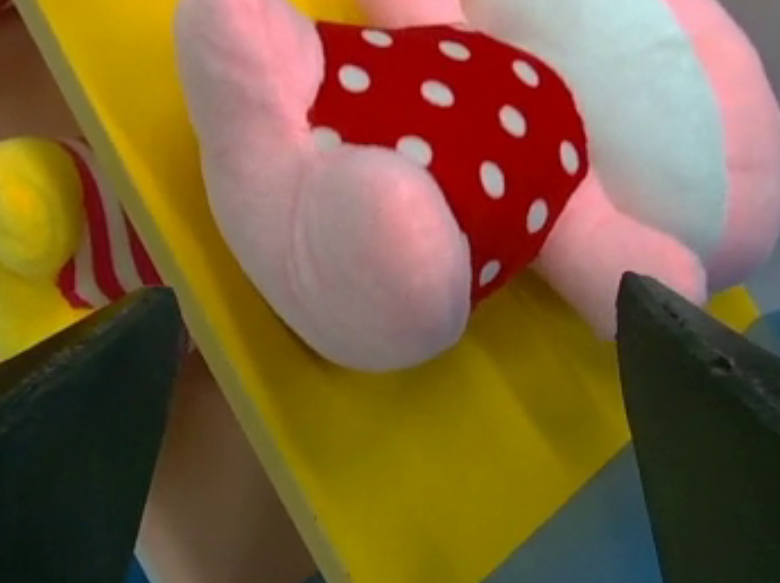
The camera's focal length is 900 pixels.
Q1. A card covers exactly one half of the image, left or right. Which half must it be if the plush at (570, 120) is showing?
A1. left

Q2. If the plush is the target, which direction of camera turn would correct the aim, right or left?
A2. right

